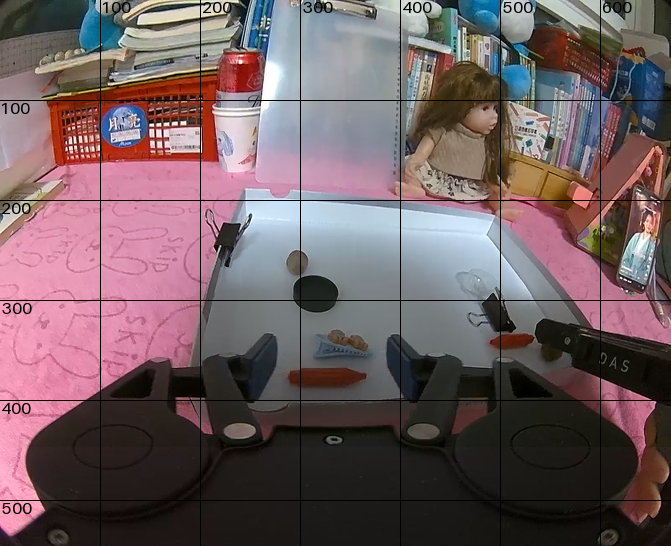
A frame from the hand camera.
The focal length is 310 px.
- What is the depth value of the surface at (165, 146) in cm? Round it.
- 45 cm
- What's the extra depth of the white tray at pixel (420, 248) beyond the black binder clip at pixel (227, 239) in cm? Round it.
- 9 cm
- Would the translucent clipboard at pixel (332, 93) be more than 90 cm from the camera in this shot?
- No
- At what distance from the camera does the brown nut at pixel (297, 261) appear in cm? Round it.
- 25 cm
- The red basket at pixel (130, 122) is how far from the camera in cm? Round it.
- 42 cm
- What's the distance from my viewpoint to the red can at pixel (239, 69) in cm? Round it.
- 34 cm
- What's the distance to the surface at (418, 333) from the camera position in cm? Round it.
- 23 cm
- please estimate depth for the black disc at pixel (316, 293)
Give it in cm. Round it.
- 24 cm
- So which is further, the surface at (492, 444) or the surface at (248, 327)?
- The surface at (248, 327)
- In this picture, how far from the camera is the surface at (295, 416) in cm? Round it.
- 14 cm
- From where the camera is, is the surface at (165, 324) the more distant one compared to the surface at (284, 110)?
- No
